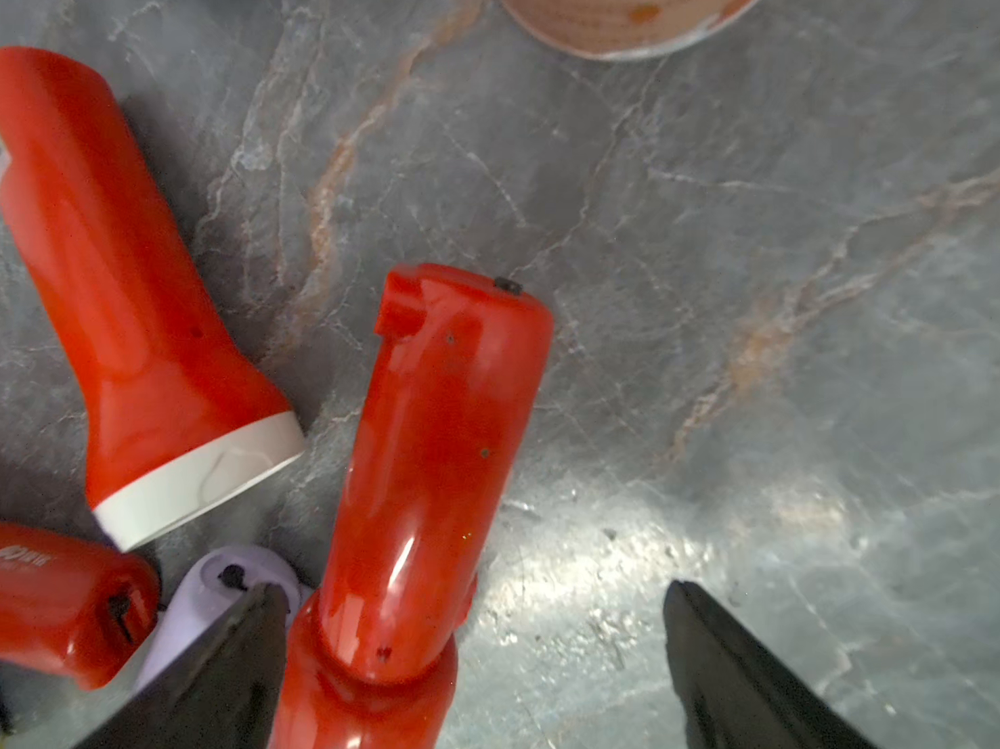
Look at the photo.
Operator: Check whether the white-headed red flashlight @ (123, 310) sits less than 60mm away from the jaw tips. True or false?
Robot: false
